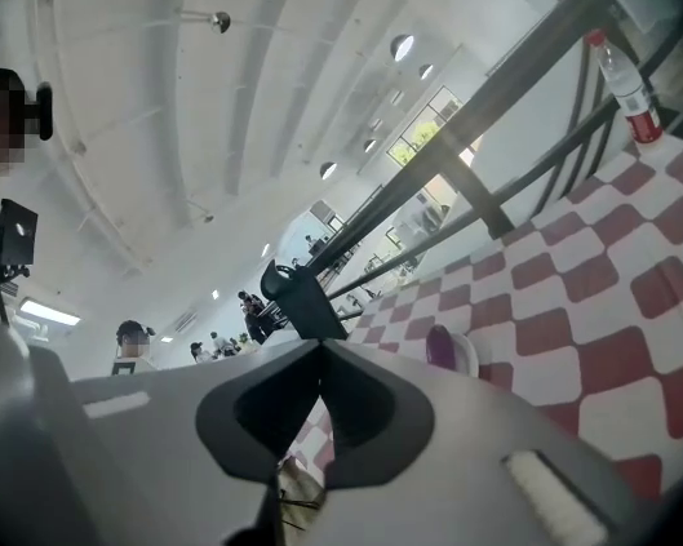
(1) Give me the range from the camera to the surface at column 182, row 229.
Solution: 321 centimetres
(2) the depth at the surface at column 328, row 87?
Solution: 303 centimetres
(3) Estimate, in the real 3D scene, the distance from the surface at column 220, row 129 to the surface at column 477, row 94.
Solution: 373 centimetres
(4) Distance of the surface at column 209, row 165 relative to the surface at column 345, row 91?
Solution: 338 centimetres
